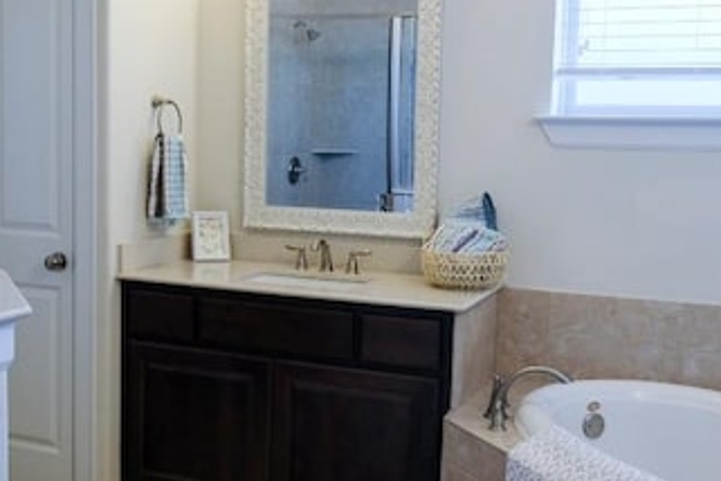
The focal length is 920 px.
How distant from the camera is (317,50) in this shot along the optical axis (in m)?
3.32

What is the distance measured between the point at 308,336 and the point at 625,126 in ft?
3.97

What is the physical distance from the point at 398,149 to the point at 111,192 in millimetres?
1009

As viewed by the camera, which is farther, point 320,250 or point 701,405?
point 320,250

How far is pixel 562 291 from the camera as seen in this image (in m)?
3.12

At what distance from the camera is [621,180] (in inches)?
119

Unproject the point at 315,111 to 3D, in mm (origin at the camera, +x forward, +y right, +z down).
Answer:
(3347, -167, -474)

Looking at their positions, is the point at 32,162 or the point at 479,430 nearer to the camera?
the point at 479,430

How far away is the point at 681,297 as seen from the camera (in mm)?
3003

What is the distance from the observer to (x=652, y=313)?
3023 millimetres

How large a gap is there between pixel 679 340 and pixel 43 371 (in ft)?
6.91

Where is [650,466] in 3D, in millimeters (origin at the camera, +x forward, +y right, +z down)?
(2820, 860, 673)

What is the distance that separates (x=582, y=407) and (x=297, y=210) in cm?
126

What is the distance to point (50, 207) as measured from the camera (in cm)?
303

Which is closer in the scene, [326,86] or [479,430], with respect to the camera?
[479,430]

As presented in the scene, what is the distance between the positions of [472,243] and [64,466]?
159cm

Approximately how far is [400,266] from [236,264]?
0.61 metres

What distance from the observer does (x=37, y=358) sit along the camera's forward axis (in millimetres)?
3105

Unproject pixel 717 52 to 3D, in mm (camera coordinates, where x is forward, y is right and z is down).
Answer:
(2938, 1111, -588)

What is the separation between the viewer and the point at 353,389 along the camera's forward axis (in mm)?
2802

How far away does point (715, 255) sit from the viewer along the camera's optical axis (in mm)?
2957
